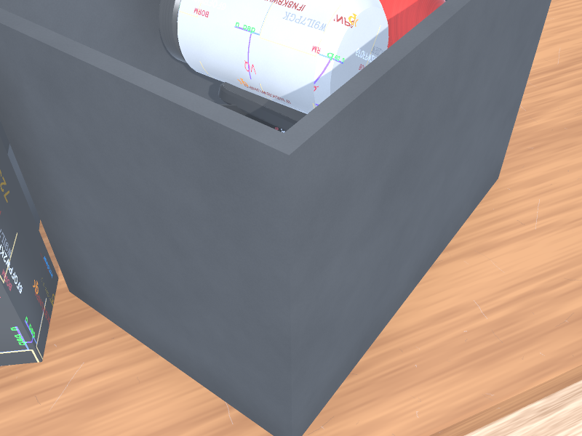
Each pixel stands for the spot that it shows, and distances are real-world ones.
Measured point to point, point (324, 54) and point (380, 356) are 20 cm apart.
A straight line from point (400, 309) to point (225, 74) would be 20 cm long.
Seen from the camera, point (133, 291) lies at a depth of 37 cm.
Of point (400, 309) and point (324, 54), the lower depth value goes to point (324, 54).
